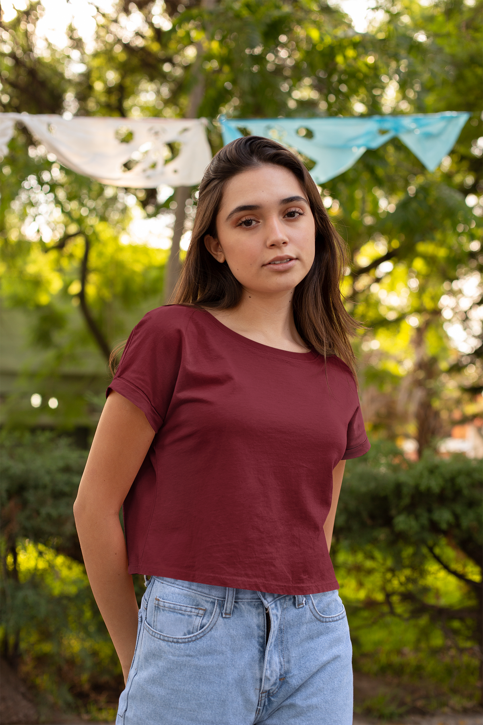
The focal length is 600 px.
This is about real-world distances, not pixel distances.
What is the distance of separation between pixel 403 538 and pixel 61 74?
242 inches

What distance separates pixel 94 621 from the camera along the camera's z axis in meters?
3.34

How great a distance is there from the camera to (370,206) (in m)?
6.05

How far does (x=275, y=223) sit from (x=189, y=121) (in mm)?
2686

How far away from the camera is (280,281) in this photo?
4.64 feet

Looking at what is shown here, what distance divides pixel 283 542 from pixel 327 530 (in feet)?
1.32

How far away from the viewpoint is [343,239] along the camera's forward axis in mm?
1803

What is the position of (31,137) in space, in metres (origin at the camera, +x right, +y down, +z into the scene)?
(-2.11, -2.26, 6.09)

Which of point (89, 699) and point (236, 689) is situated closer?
point (236, 689)

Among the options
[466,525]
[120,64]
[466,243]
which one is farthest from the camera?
[120,64]

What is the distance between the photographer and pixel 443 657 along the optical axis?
353cm

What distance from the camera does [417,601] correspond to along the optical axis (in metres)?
3.52

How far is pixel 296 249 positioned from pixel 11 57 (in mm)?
5594

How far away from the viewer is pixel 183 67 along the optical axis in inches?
261

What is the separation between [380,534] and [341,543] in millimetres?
235

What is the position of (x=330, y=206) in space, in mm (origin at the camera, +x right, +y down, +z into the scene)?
(665, -1161, 4504)

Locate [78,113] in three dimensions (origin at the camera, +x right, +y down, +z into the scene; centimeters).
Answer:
(-189, -288, 699)

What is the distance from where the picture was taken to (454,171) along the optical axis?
21.9ft

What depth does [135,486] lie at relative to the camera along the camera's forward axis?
52.7 inches

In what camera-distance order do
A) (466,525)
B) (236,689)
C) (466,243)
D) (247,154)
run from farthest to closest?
1. (466,243)
2. (466,525)
3. (247,154)
4. (236,689)

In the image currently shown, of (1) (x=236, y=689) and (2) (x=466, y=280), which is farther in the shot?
(2) (x=466, y=280)

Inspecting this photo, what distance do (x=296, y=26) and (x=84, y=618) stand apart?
4.37 meters

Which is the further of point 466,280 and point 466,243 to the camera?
point 466,280
